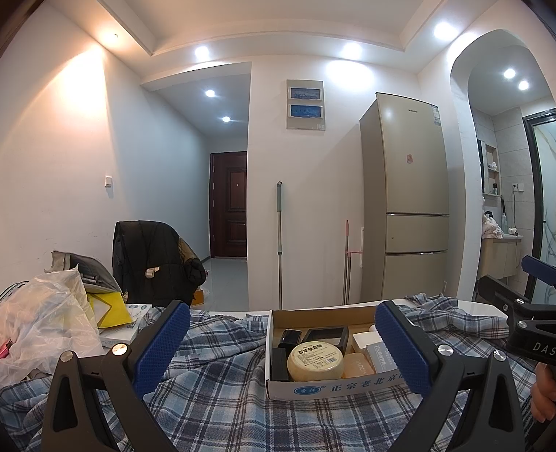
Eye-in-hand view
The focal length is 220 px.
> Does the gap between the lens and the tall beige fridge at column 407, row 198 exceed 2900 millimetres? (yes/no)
no
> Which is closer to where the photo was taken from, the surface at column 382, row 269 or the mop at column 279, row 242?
surface at column 382, row 269
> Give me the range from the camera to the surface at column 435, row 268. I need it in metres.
1.246
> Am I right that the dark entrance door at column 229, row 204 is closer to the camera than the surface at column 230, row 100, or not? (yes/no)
no
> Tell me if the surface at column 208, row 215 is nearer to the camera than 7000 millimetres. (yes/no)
yes
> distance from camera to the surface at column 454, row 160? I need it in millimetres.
1345
